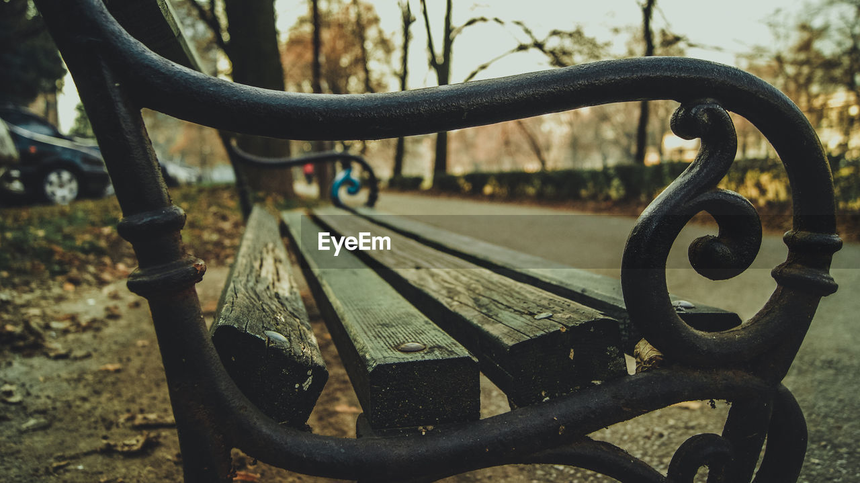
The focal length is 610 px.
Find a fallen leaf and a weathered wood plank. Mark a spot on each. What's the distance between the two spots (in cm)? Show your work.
Fallen leaf: at (130, 445), depth ≈ 84.8 cm
Weathered wood plank: at (549, 275), depth ≈ 71.4 cm
Difference across the image ≈ 61.2 cm
Depth difference = 84.8 - 71.4 = 13.4 cm
Distance = √(difference across the image² + depth difference²) = √(61.2² + 13.4²) = 62.6 cm
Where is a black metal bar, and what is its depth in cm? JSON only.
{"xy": [310, 159], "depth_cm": 159.2}
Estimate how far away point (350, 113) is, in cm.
44.7
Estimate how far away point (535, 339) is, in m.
0.483
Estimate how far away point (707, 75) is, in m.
0.478
